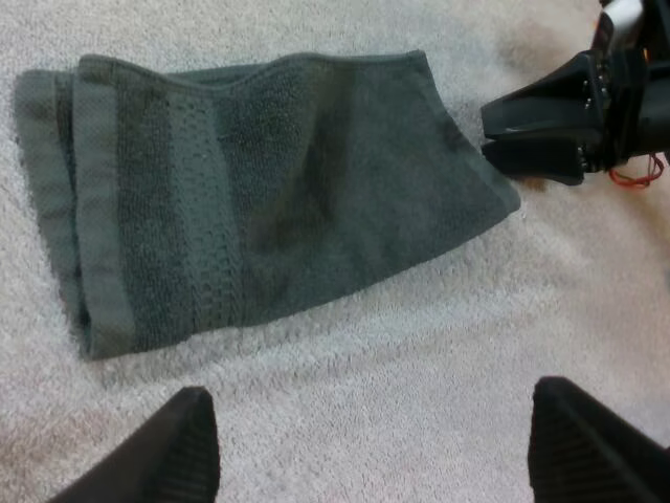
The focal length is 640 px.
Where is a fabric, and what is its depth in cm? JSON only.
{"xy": [238, 196], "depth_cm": 32.4}
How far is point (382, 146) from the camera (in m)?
0.396
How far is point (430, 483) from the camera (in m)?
0.348
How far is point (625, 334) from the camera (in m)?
0.492
